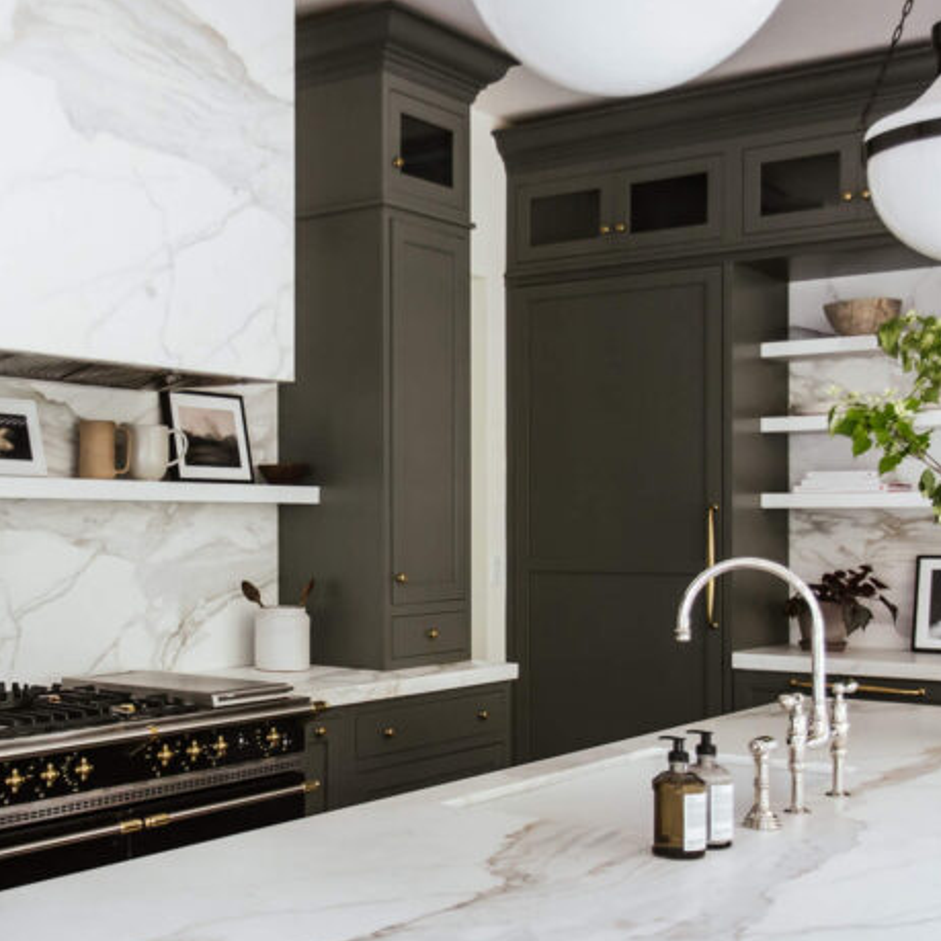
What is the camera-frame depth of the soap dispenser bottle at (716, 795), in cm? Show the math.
Edges: (706, 729), (725, 849)
Actual size across the line of sight ≈ 16.1 cm
Size in the image = √((725 − 706)² + (849 − 729)²) = 121 px
Focal length ≈ 1470 px
Depth = focal length × actual size ÷ size in the image = 1470 × 16.1 ÷ 121 = 195.6 cm
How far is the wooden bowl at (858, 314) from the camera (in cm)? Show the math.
Edges: (825, 316), (902, 312)
Actual size across the line of sight ≈ 26.9 cm
Size in the image = √((902 − 825)² + (316 − 312)²) = 77 px
Depth = focal length × actual size ÷ size in the image = 1470 × 26.9 ÷ 77 = 513.5 cm
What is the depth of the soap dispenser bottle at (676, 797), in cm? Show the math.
Edges: (680, 735), (680, 859)
Actual size across the line of sight ≈ 16.0 cm
Size in the image = 859 − 735 = 124 px
Depth = focal length × actual size ÷ size in the image = 1470 × 16.0 ÷ 124 = 189.7 cm
